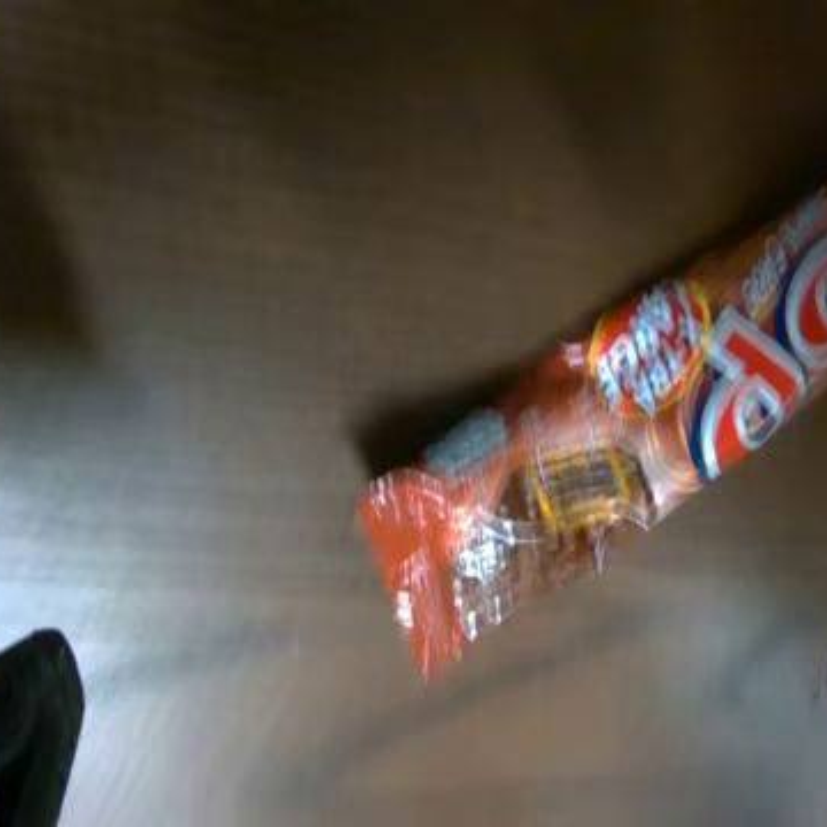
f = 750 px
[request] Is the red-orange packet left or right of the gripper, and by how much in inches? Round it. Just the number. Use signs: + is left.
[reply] -2
